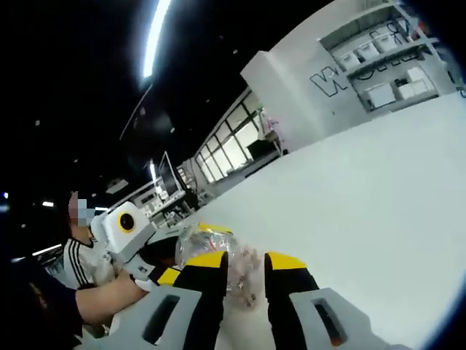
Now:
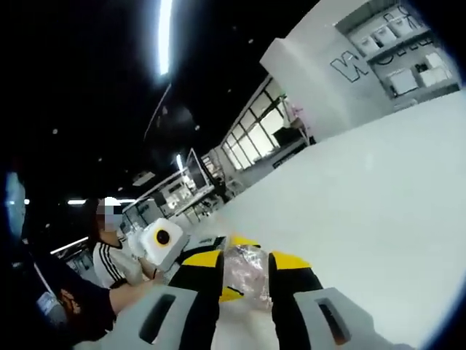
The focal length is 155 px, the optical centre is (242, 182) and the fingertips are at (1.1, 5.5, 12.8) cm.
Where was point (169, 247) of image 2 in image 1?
[132, 234]
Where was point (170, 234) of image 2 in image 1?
[135, 219]
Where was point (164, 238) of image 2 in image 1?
[128, 223]
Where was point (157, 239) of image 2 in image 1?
[120, 223]
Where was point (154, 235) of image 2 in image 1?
[118, 219]
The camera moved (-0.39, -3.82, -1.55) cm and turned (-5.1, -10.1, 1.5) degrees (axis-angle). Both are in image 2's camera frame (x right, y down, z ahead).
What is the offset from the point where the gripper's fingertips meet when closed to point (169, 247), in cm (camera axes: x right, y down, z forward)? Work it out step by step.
In image 1: (132, 234)
Lens distortion: large, but it has little effect on this depth
With the camera's turn undone = (132, 234) rotated by (5.1, 10.1, -1.5) degrees = (172, 217)
Shift in y = 217 - 247 = -30 px
Pixels from centre = 217 - 182 = 35 px
Depth = (focal length * move down - pixels from centre * move ahead) / shift = (155 * (-3.82) - 35 * (-1.55)) / (-30) = (-592.1 - (-54.25)) / (-30) = -537.85 / (-30) = 17.9 cm
Right of the camera ≈ -9.9 cm
Down from the camera ≈ 8.9 cm
From the fingertips = (right, down, depth) - fingertips = (-9.9, 8.9, 17.9) - (1.1, 5.5, 12.8) = (-11.0, 3.4, 5.1) cm
Between the fingers? no
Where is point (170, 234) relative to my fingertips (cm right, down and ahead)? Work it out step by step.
In image 1: (135, 219)
Lens distortion: large, but it has little effect on this depth
With the camera's turn undone = (135, 219) rotated by (5.1, 10.1, -1.5) degrees = (173, 204)
Shift in y = 204 - 234 = -30 px
Pixels from centre = 204 - 182 = 22 px
Depth = (focal length * move down - pixels from centre * move ahead) / shift = (155 * (-3.82) - 22 * (-1.55)) / (-30) = (-592.1 - (-34.1)) / (-30) = -558 / (-30) = 18.6 cm
Right of the camera ≈ -9.8 cm
Down from the camera ≈ 7.1 cm
From the fingertips = (right, down, depth) - fingertips = (-9.8, 7.1, 18.6) - (1.1, 5.5, 12.8) = (-10.9, 1.6, 5.8) cm
Between the fingers? no
